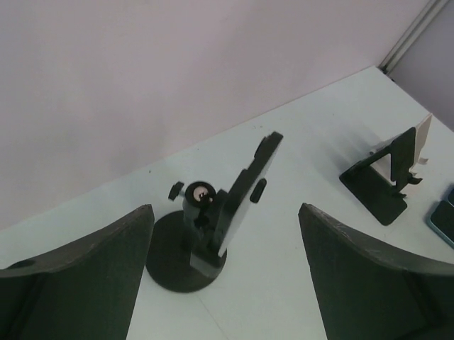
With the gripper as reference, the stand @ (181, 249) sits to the left.
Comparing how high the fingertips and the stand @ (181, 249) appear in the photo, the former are higher.
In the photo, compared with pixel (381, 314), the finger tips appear higher.
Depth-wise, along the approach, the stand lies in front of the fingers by 2.8in.
